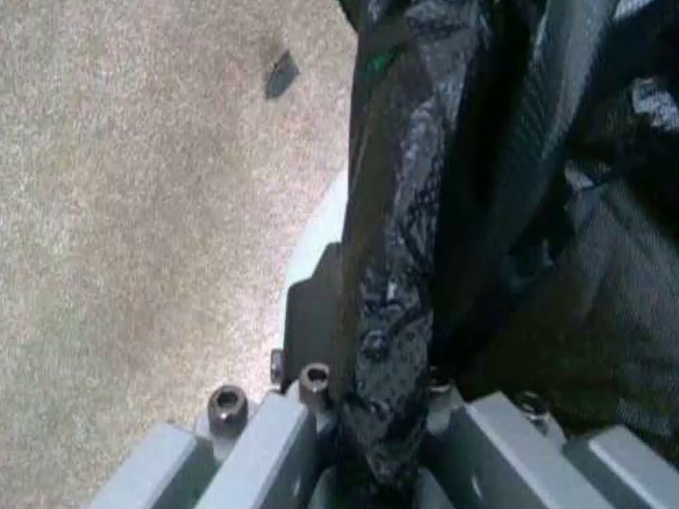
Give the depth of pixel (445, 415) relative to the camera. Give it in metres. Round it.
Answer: About 0.09 m.
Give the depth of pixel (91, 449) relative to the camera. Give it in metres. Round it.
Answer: About 0.40 m.
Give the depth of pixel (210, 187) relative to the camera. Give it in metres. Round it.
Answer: About 0.46 m.
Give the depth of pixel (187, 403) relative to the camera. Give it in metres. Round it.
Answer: About 0.47 m.
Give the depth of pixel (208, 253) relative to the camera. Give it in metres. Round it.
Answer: About 0.47 m.
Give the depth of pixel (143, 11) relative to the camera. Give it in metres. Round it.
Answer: About 0.38 m.
